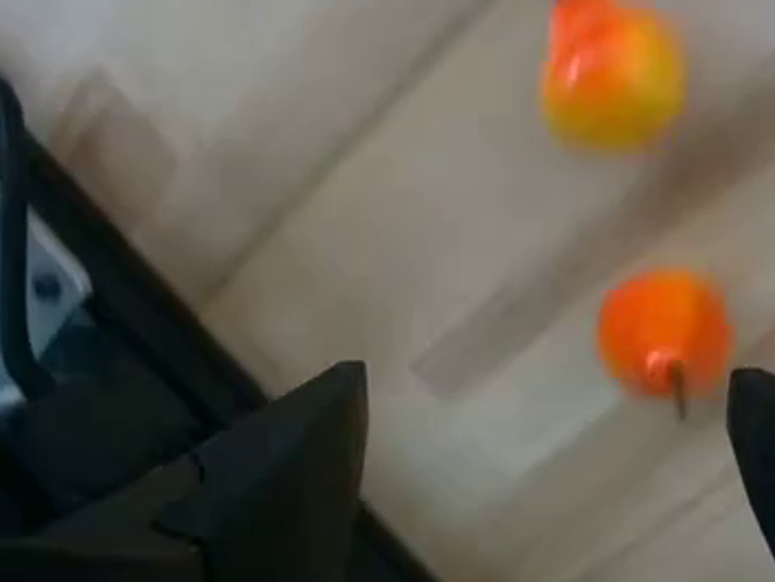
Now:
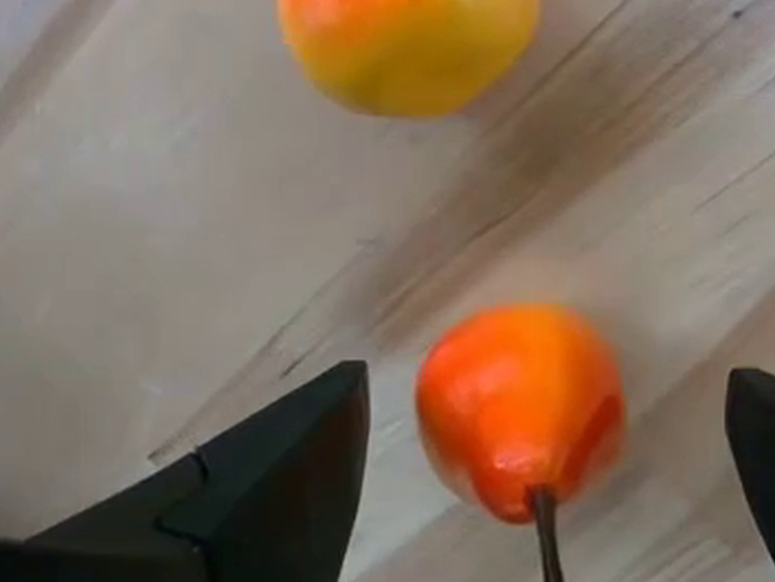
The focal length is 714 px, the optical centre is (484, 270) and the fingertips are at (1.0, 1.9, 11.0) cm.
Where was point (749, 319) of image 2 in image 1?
out of view
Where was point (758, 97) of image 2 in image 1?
out of view
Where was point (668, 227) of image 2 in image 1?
[767, 224]
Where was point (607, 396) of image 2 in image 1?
[723, 329]
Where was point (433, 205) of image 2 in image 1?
[612, 205]
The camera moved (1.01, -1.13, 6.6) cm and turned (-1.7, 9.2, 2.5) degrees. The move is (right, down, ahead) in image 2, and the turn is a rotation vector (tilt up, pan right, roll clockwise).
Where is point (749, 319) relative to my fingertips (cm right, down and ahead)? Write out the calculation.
Same point in image 1: out of view, so can't triangulate
Depth by eye ≈ 11.0 cm
Right of the camera = (x - centre x) * depth / focal length = (749 - 484) * 11.0 / 714 = 4.1 cm
Down from the camera = (y - centre y) * depth / focal length = (319 - 270) * 11.0 / 714 = 0.8 cm
Offset = (right, down, depth) - fingertips = (4.1, 0.8, 11.0) - (1.0, 1.9, 11.0) = (3.1, -1.1, 0.0) cm
Between the fingers? maybe
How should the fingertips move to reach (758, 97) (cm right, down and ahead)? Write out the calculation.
Same point in image 1: out of view, so can't triangulate
Depth by eye ≈ 10.0 cm
Right of the camera = (x - centre x) * depth / focal length = (758 - 484) * 10.0 / 714 = 3.8 cm
Down from the camera = (y - centre y) * depth / focal length = (97 - 270) * 10.0 / 714 = -2.4 cm
Offset = (right, down, depth) - fingertips = (3.8, -2.4, 10.0) - (1.0, 1.9, 11.0) = (2.8, -4.3, -1.0) cm
Between the fingers? no
